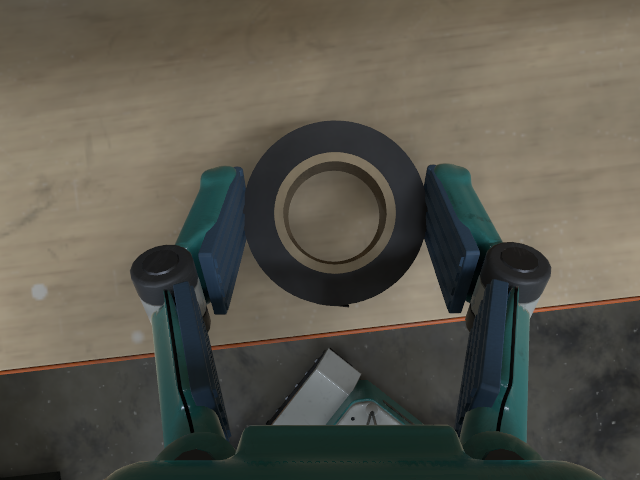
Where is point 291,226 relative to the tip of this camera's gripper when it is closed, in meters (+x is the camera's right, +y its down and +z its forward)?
(-0.018, 0.002, 0.057)

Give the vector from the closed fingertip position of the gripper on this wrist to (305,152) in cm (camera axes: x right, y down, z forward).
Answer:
(-1.0, -2.1, 0.3)

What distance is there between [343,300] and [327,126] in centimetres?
5.9

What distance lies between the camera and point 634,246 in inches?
7.47

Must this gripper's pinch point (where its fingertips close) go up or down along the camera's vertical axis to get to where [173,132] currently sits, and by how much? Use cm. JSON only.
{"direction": "up", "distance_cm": 4.2}

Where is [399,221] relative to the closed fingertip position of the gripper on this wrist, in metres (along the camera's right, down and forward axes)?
(0.022, 0.002, 0.002)

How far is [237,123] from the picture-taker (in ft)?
0.633

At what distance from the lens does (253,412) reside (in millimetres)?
1146

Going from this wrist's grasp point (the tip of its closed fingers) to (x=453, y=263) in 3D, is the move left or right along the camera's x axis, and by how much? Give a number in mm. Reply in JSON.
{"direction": "right", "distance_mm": 31}

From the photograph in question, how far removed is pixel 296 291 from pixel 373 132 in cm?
5.9

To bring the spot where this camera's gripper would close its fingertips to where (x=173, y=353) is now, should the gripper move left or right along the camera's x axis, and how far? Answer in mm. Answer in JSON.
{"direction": "left", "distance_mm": 34}

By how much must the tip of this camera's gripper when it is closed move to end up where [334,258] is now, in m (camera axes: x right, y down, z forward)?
(0.002, 0.017, 0.056)

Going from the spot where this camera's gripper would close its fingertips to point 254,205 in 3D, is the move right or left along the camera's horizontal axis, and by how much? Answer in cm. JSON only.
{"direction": "left", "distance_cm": 2.7}

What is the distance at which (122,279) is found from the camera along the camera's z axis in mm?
194

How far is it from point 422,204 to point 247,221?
0.193ft

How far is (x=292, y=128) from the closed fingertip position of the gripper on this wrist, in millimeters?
73

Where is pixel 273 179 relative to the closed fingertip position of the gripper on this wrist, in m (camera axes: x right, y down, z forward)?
(-0.021, -0.012, 0.003)

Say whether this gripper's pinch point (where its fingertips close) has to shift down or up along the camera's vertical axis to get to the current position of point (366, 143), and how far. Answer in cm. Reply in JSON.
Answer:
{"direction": "up", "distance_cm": 2.4}

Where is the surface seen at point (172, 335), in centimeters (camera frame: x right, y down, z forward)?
(-3.0, 2.0, 8.5)

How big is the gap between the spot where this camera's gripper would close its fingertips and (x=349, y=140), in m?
0.026
